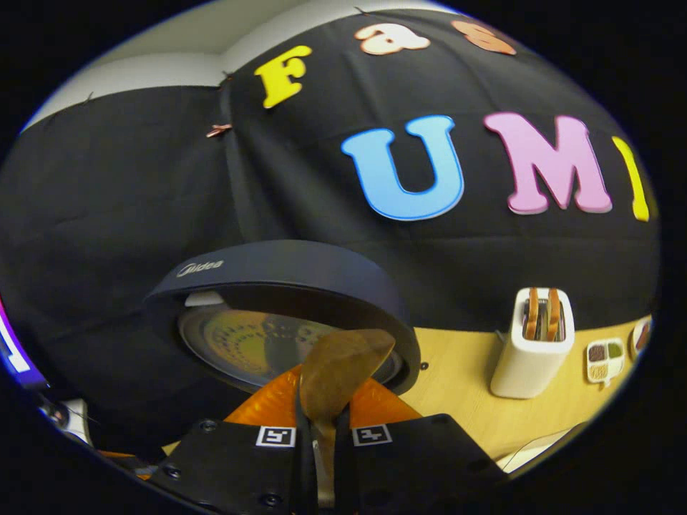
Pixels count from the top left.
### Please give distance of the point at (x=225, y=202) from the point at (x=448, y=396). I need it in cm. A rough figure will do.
approx. 110 cm

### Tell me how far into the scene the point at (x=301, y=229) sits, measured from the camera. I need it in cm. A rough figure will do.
approx. 80 cm

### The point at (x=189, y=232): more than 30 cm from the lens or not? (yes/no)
yes

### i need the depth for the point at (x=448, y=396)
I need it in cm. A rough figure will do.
approx. 34 cm

